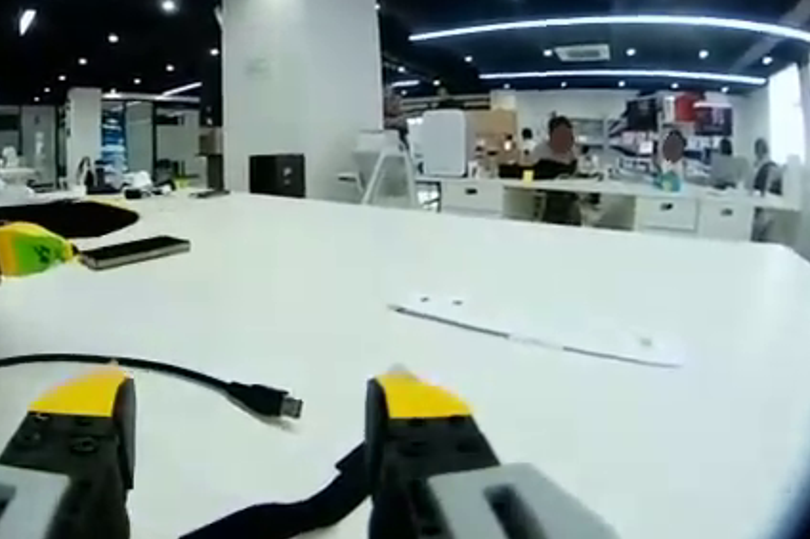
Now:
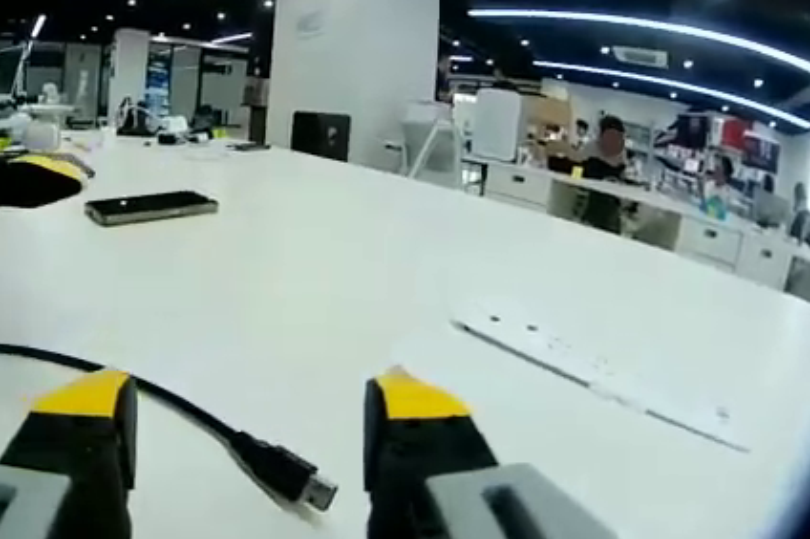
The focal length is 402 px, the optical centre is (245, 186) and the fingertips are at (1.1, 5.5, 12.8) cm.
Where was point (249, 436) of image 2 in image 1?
[238, 384]
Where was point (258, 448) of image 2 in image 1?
[244, 389]
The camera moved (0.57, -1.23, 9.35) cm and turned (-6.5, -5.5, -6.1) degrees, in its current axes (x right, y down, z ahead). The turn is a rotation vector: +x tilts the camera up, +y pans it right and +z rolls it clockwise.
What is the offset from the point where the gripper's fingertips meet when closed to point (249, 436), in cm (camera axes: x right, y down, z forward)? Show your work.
In image 1: (238, 384)
Lens distortion: too large to triangulate
Depth ≈ 15.2 cm
Right of the camera ≈ 0.2 cm
Down from the camera ≈ 11.0 cm
Offset = (right, down, depth) − fingertips = (0.2, 11.0, 15.2) − (1.1, 5.5, 12.8) = (-0.9, 5.5, 2.4) cm
Between the fingers? no
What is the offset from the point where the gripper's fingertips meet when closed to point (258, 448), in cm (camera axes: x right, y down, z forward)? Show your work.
In image 1: (244, 389)
Lens distortion: too large to triangulate
Depth ≈ 14.4 cm
Right of the camera ≈ 0.6 cm
Down from the camera ≈ 11.1 cm
Offset = (right, down, depth) − fingertips = (0.6, 11.1, 14.4) − (1.1, 5.5, 12.8) = (-0.5, 5.6, 1.6) cm
Between the fingers? no
